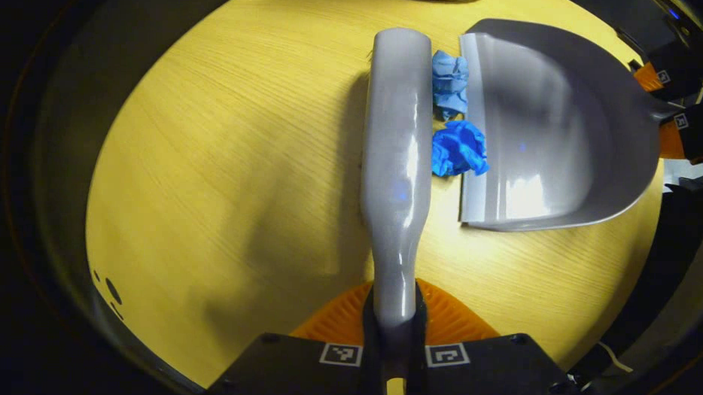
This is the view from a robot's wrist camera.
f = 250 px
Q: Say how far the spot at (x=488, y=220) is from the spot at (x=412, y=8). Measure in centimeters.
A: 24.2 centimetres.
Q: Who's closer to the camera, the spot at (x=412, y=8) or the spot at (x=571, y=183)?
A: The spot at (x=571, y=183).
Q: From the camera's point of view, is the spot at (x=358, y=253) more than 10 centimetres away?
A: Yes.
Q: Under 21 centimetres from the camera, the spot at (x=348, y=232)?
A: Yes.
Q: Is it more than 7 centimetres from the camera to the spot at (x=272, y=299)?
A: Yes.
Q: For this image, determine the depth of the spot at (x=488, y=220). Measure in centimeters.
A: 14.5 centimetres.
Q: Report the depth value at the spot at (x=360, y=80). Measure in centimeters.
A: 16.5 centimetres.
